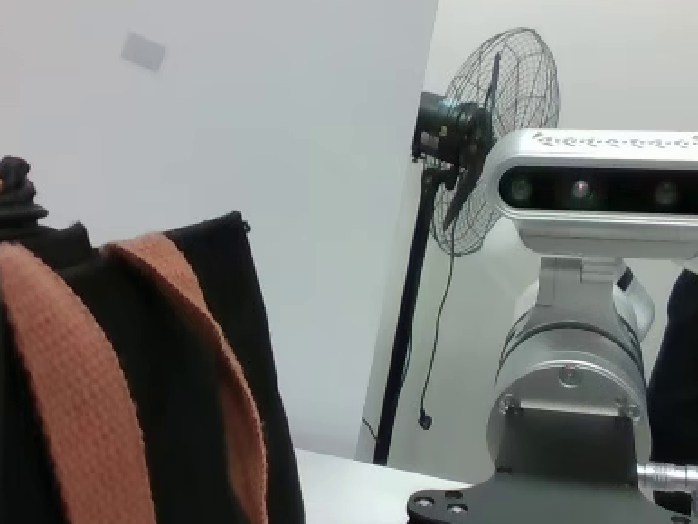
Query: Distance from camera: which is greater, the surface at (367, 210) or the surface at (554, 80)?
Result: The surface at (554, 80).
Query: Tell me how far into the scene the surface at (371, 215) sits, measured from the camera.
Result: 0.81 meters.
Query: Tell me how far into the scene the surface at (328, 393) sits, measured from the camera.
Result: 0.83 meters.
